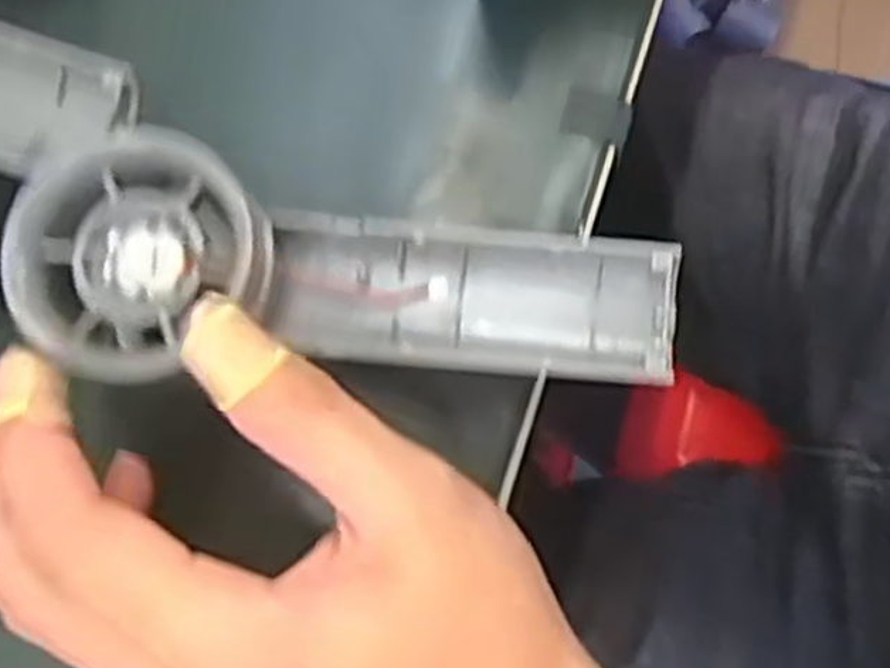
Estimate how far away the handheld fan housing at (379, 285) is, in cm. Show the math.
Edge pixels: (0, 256), (679, 256)
Physical size: about 17.2 cm
Size in pixels = 679 - 0 = 679 px
Focal length: about 1080 px
Depth = focal length * physical size / size in pixels = 1080 * 17.2 / 679 = 27.4 cm
